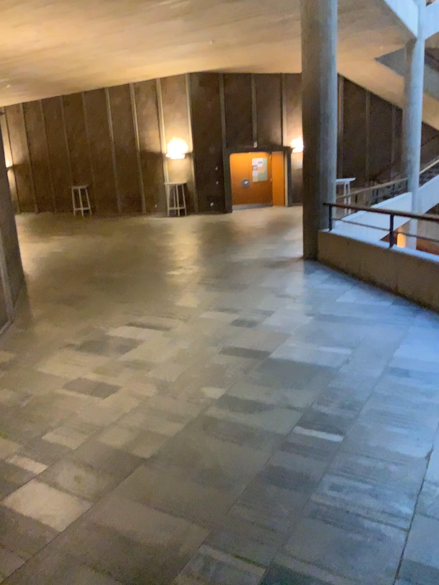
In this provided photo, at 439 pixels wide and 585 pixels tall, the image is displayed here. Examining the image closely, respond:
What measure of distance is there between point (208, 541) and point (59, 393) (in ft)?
6.23

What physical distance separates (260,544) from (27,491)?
1.23m

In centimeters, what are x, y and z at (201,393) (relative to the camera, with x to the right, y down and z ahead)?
(-12, 76, 346)

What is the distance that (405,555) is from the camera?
1960mm

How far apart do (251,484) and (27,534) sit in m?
1.06

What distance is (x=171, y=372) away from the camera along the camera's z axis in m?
3.84

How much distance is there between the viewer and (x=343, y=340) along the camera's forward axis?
14.2 ft

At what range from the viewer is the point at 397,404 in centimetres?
316

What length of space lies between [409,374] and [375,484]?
1388 mm

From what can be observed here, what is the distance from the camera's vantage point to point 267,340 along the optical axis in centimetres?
443

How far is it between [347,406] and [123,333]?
243 centimetres

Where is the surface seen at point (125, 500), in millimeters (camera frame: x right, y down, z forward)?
(-454, 1049, 2375)

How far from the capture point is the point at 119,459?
2721 millimetres

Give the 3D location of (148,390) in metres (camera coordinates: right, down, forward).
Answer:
(-0.51, 0.76, 3.54)

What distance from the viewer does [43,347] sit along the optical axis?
15.0 feet

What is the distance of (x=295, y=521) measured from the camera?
7.15 feet

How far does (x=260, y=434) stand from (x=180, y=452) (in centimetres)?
49

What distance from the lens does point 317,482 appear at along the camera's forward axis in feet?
7.97
